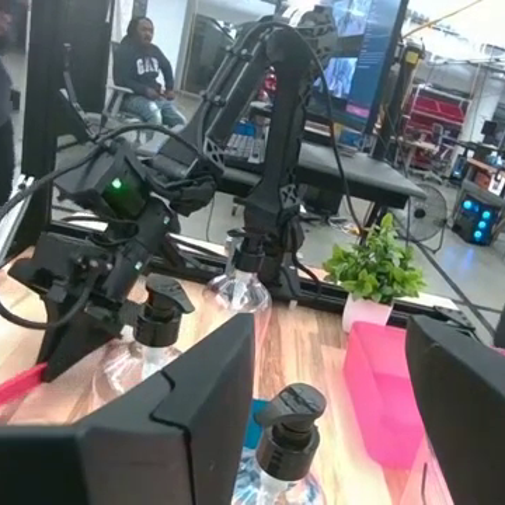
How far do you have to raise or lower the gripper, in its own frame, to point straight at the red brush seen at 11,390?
down 20.7 cm
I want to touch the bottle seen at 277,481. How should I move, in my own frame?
left 1.6 cm / down 13.5 cm / forward 8.2 cm
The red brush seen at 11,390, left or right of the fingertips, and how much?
left 26.4 cm
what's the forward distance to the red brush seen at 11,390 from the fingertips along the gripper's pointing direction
about 25.1 cm
